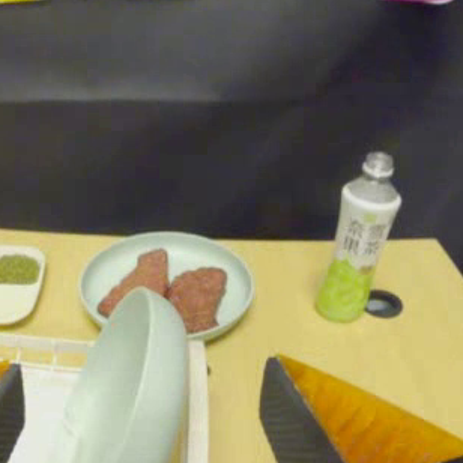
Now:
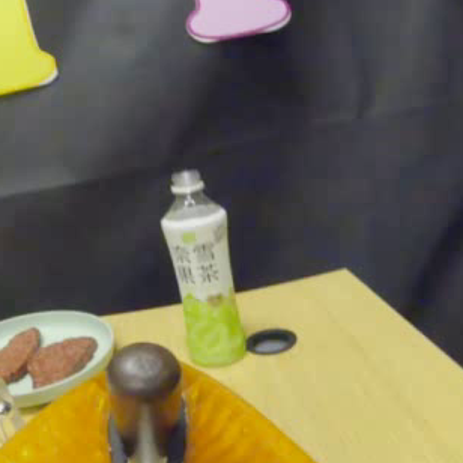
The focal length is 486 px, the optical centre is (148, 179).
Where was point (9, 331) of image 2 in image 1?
[136, 249]
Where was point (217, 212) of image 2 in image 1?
[395, 199]
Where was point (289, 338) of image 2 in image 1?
[394, 302]
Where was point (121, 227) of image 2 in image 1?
[245, 152]
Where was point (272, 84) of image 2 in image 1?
[417, 50]
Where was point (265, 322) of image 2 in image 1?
[370, 278]
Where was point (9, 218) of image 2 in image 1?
[134, 125]
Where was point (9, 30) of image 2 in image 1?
out of view
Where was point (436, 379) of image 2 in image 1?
out of view
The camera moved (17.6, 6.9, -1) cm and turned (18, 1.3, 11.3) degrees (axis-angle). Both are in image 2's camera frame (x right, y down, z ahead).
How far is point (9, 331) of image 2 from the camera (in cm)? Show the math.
In image 1: (136, 249)
Lens distortion: too large to triangulate
Depth by eye: about 56.8 cm
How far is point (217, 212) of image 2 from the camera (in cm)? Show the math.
In image 1: (395, 199)
Lens distortion: too large to triangulate
Depth by eye: about 41.8 cm
